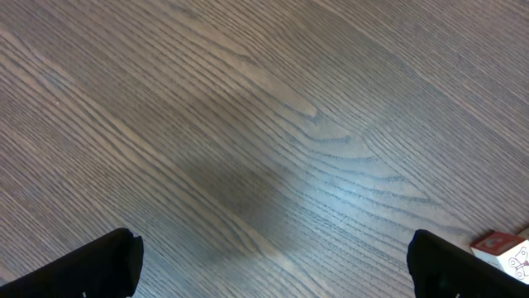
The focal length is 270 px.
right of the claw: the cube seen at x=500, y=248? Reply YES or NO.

YES

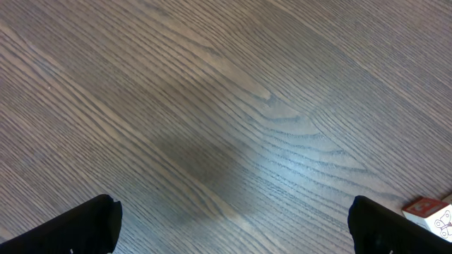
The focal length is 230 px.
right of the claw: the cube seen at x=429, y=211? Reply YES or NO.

YES

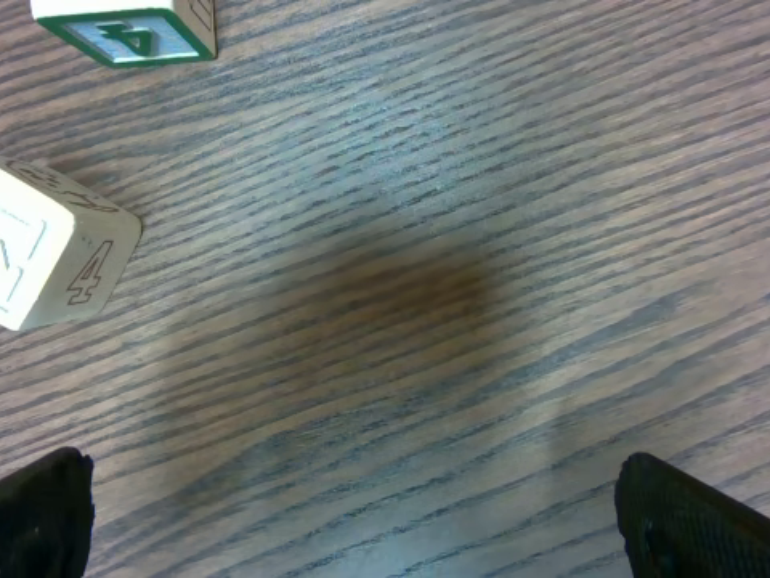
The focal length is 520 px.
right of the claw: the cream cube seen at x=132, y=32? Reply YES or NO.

NO

